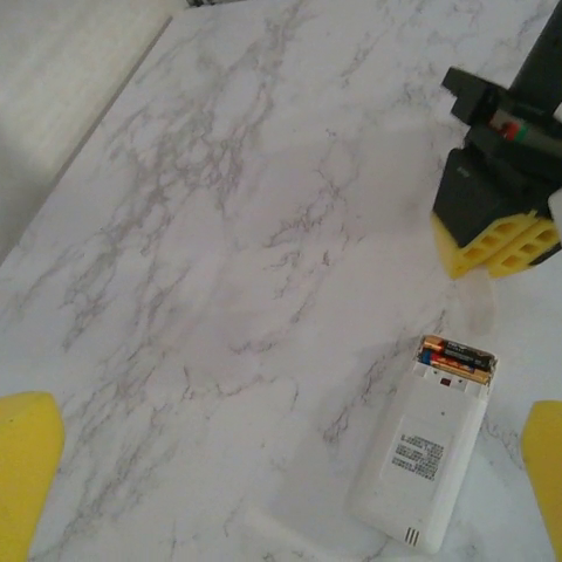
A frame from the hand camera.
Query: Is the white remote control's width under 7cm? Return a boolean.
Result: true
Query: How long is it, the white remote control, in cm? A rough figure will do. Leave out the unit.
Result: 12
Query: The white remote control and the marble table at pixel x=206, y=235: which of them is farther from the lens?
Result: marble table
